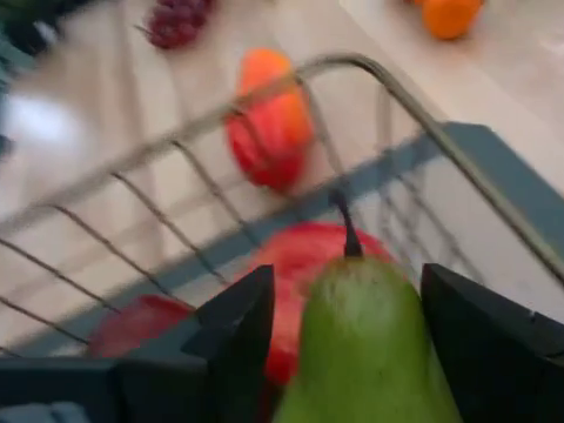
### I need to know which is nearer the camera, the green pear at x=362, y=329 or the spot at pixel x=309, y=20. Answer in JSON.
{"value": "green pear at x=362, y=329"}

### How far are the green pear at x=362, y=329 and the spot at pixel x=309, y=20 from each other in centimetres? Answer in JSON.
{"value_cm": 35.5}

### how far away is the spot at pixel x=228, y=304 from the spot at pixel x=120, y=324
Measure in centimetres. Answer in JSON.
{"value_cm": 11.5}

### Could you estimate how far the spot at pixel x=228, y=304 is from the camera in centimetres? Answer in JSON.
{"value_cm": 7.8}

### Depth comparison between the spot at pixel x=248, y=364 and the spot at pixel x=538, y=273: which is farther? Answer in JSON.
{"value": "spot at pixel x=538, y=273"}

